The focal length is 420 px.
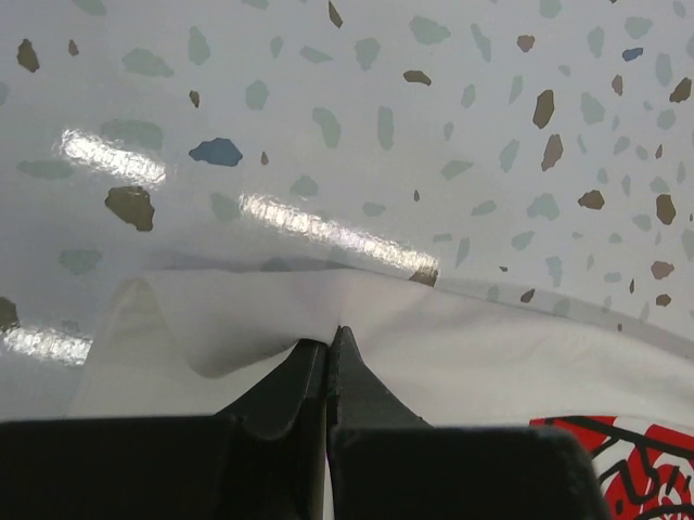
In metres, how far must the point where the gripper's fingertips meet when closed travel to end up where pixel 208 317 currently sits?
0.055

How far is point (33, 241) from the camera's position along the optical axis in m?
0.151

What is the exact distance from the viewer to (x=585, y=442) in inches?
10.13

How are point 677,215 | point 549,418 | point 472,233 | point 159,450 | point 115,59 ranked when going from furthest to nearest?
point 677,215, point 549,418, point 472,233, point 115,59, point 159,450

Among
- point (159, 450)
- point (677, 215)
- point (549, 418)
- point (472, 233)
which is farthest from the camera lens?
point (677, 215)

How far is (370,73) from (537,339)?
0.151 meters

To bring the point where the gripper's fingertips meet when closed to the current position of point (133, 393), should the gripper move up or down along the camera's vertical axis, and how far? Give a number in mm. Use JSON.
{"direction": "down", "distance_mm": 28}

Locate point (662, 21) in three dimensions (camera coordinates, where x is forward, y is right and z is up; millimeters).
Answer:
(239, 176, 138)

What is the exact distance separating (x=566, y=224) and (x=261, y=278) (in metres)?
0.169

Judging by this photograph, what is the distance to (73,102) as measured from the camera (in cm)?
15.0

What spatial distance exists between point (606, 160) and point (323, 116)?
6.56 inches

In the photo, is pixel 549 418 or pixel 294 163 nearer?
pixel 294 163

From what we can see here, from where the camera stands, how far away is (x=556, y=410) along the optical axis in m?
0.230

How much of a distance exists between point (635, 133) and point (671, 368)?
140 millimetres

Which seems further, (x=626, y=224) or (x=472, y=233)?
(x=626, y=224)

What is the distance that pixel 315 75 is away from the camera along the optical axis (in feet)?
0.582

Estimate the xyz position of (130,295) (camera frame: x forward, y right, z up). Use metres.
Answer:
(0.164, -0.087, -0.012)

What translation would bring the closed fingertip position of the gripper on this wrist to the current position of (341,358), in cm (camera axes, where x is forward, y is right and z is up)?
(-4.1, 0.5, 0.0)

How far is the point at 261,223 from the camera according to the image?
0.178 metres

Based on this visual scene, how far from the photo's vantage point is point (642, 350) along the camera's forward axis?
0.776ft

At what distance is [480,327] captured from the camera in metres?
0.200

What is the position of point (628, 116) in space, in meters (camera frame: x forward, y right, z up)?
(0.239, 0.157, 0.084)

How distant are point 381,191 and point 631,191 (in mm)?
161

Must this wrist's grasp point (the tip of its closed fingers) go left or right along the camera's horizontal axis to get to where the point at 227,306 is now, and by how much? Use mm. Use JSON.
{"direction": "left", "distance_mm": 43}

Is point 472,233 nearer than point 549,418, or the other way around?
point 472,233

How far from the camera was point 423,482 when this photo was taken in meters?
0.030

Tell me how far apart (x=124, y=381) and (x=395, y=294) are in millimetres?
116
